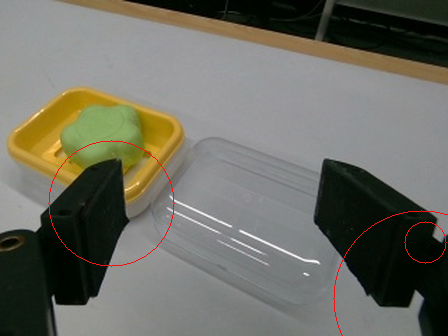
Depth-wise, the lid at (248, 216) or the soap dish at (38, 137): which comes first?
the lid

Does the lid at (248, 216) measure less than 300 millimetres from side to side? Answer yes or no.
yes

